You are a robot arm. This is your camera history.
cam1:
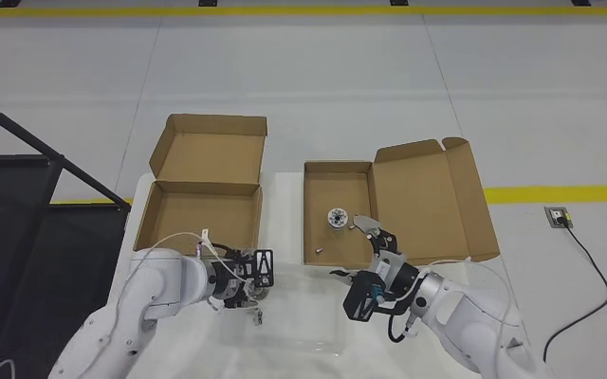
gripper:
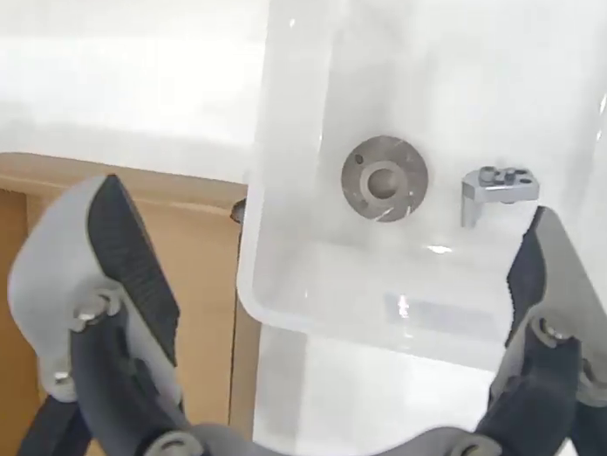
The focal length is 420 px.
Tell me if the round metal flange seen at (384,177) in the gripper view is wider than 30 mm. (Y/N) Y
